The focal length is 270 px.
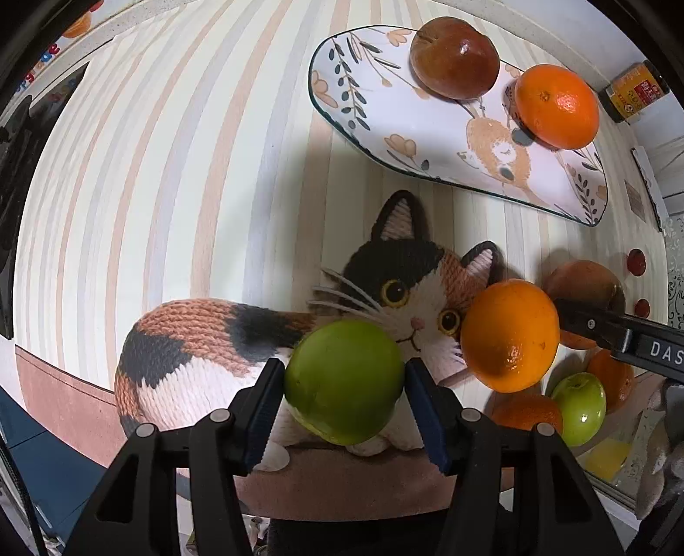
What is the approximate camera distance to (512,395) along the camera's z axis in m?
0.150

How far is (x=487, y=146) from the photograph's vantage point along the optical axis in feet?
0.525

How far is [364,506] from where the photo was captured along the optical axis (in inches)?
5.46

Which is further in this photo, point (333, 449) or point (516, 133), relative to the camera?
point (516, 133)

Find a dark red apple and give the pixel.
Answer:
(454, 57)

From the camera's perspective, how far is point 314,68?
0.133m

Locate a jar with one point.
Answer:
[634, 95]

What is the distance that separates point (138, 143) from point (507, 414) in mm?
330

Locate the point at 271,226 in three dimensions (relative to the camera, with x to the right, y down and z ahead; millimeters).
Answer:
(-41, -30, 151)

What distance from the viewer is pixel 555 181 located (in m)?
0.164

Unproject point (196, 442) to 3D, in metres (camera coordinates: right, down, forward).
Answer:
(-0.040, 0.044, 0.055)

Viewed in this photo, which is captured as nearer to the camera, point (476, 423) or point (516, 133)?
point (476, 423)

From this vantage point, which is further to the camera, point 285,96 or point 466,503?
point 285,96

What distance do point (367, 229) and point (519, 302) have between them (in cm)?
9.4

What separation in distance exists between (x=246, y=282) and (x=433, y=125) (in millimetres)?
161

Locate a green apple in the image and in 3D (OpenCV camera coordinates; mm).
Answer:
[341,389], at (0, 41, 93)

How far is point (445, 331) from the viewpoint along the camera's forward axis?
0.503 ft

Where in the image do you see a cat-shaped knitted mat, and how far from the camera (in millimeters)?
(201,345), 141 millimeters

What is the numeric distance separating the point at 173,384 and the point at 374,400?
13.0 cm

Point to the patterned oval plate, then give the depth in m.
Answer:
[384,127], 0.153 m

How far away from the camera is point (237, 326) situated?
0.144m

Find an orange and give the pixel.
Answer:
(557, 105)

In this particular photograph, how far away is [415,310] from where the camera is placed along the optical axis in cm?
15.3
